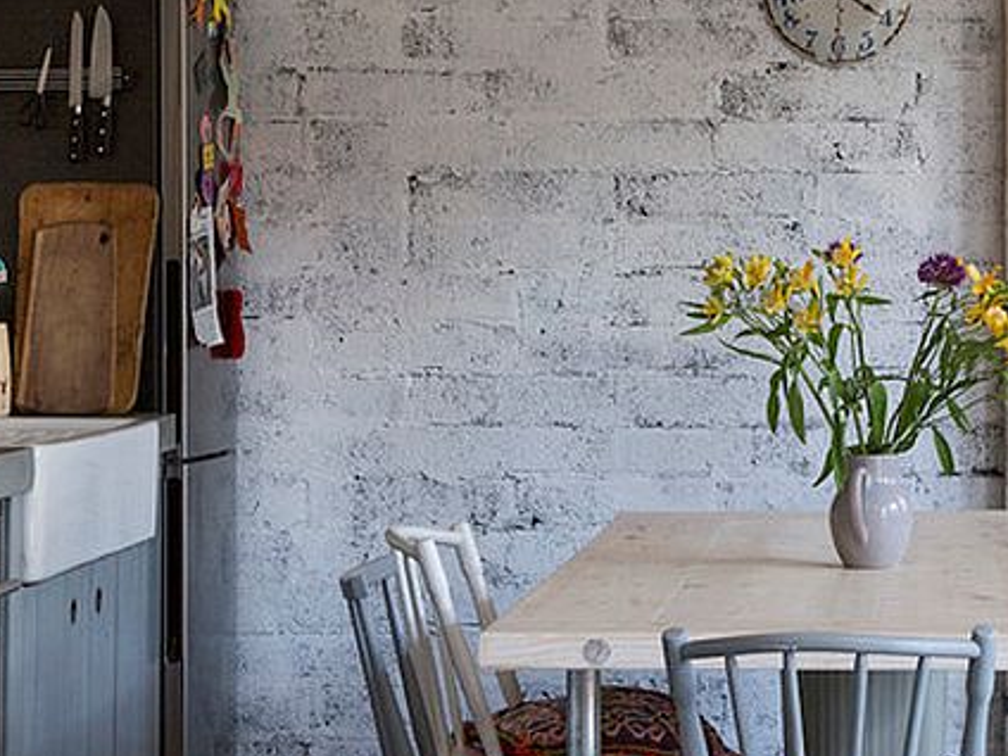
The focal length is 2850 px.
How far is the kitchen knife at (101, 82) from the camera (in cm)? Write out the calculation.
Opposite edges: (101, 6), (101, 159)
Real size parallel to the image plane ~ 32.6 cm
Size in pixels = 159 - 6 = 153 px
Depth = focal length * real size / size in pixels = 2850 * 32.6 / 153 = 607.3 cm
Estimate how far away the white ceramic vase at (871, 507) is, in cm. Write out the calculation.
Opposite edges: (871, 455), (871, 572)
Real size parallel to the image plane ~ 19.4 cm
Size in pixels = 572 - 455 = 117 px
Depth = focal length * real size / size in pixels = 2850 * 19.4 / 117 = 472.6 cm
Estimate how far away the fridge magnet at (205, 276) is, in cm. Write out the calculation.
Opposite edges: (198, 202), (208, 351)
Real size parallel to the image plane ~ 32.1 cm
Size in pixels = sqrt((208 - 198)**2 + (351 - 202)**2) = 149 px
Depth = focal length * real size / size in pixels = 2850 * 32.1 / 149 = 614.0 cm
